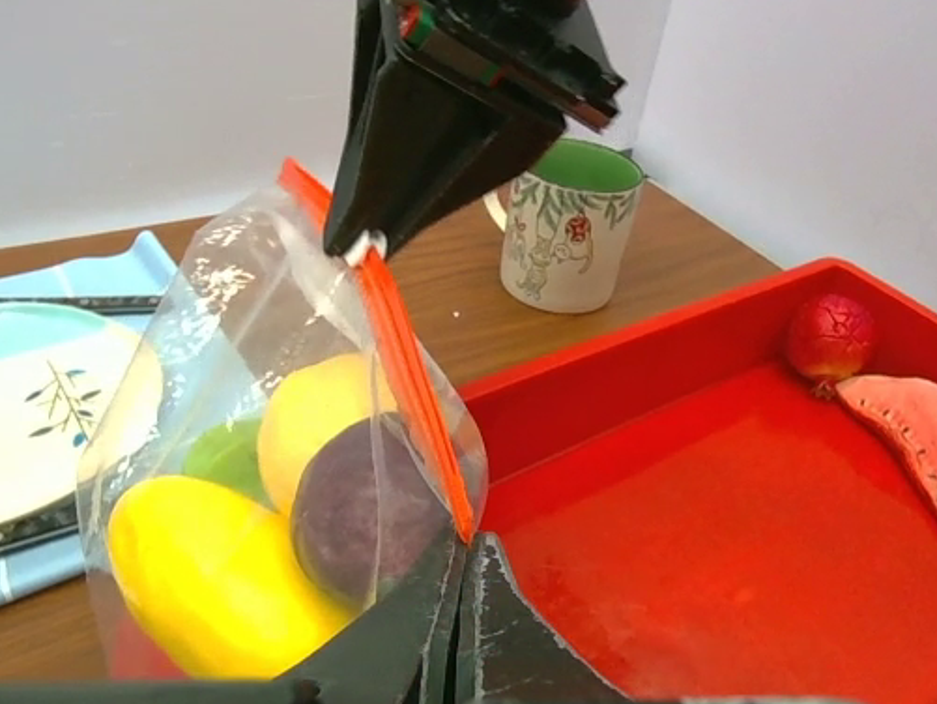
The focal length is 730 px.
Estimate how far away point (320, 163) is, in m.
0.701
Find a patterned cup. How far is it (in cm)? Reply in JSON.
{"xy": [569, 220], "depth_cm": 55.5}
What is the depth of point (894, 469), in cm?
52.0
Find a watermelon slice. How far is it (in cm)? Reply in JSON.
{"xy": [924, 444], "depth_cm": 51.2}
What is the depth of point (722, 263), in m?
0.722
